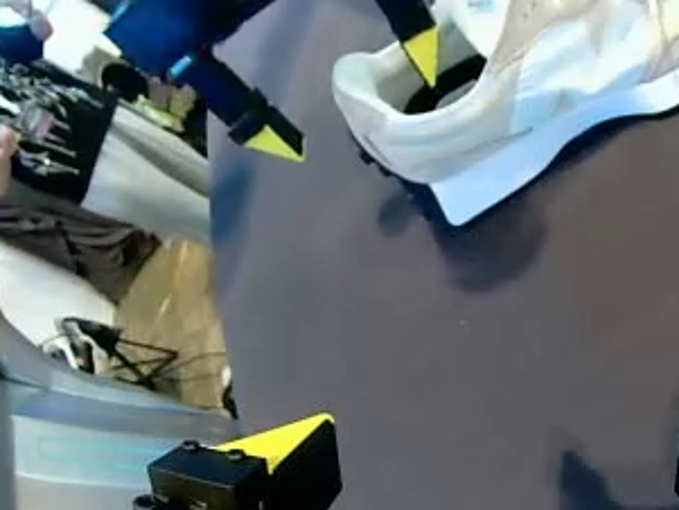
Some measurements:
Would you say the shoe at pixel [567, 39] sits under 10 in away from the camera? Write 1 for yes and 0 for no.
1
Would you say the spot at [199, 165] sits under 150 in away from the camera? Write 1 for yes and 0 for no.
1
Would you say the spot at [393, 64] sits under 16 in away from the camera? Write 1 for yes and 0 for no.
1
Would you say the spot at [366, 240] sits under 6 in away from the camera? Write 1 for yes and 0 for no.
0
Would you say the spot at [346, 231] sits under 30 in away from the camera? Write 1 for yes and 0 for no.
1
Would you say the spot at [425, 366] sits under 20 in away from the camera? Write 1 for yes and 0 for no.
1
